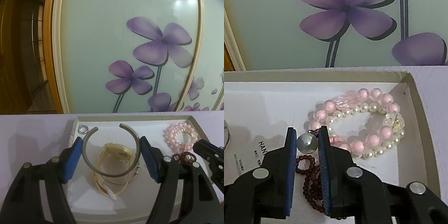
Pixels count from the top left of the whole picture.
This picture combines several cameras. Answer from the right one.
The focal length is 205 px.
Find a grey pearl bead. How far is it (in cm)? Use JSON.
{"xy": [307, 142], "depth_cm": 12.2}
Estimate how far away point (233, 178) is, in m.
0.161
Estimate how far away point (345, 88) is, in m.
0.222
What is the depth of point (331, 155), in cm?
9.1
